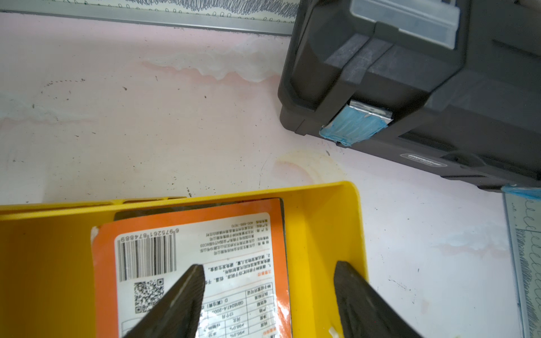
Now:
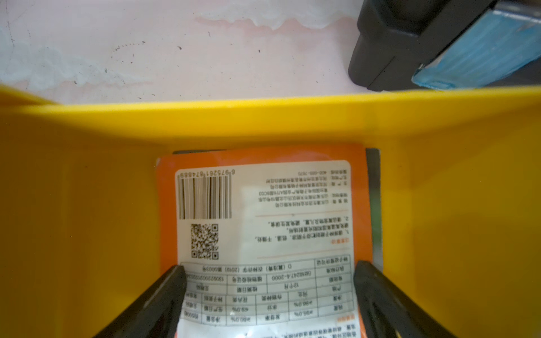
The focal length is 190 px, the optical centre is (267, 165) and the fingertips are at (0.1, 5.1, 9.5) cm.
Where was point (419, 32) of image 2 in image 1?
[314, 109]
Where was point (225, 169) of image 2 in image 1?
[169, 229]
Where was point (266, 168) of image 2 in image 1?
[205, 224]
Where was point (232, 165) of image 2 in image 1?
[176, 225]
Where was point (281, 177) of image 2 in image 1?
[218, 230]
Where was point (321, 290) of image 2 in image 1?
[251, 313]
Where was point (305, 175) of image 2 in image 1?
[236, 226]
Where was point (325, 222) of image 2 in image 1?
[252, 260]
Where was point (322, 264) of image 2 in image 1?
[251, 293]
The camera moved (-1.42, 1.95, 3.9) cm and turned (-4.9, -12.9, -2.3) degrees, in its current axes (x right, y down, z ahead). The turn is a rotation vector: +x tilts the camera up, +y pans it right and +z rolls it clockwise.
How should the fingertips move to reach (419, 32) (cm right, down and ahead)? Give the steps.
In image 1: (314, 109)
Lens distortion: small
Without the rotation = (314, 109) rotated by (4.9, 12.9, 2.3) degrees = (368, 88)
Disparity in y = 88 - 32 = 56 px
Pixels from centre = 88 - 165 = -77 px
Depth = (focal length × move down - pixels from centre × move ahead) / disparity = (190 × 1.95 - (-77) × 3.9) / 56 = (370.5 - (-300.3)) / 56 = 670.8 / 56 = 12.0 cm
Right of the camera ≈ 9.6 cm
Down from the camera ≈ -7.9 cm
From the fingertips = (right, down, depth) - fingertips = (9.6, -7.9, 12.0) - (0.1, 5.1, 9.5) = (9.5, -13.0, 2.5) cm
Between the fingers? no
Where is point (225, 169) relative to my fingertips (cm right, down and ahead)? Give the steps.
In image 1: (169, 229)
Lens distortion: small, but non-square pixels can throw off triangulation
Depth ≈ 9.6 cm
Right of the camera = (x - centre x) × depth / focal length = (225 - 267) × 9.6 / 190 = -2.1 cm
Down from the camera = (y - centre y) × depth / focal length = (169 - 165) × 9.6 / 190 = 0.2 cm
From the fingertips = (right, down, depth) - fingertips = (-2.1, 0.2, 9.6) - (0.1, 5.1, 9.5) = (-2.2, -4.9, 0.1) cm
Between the fingers? no
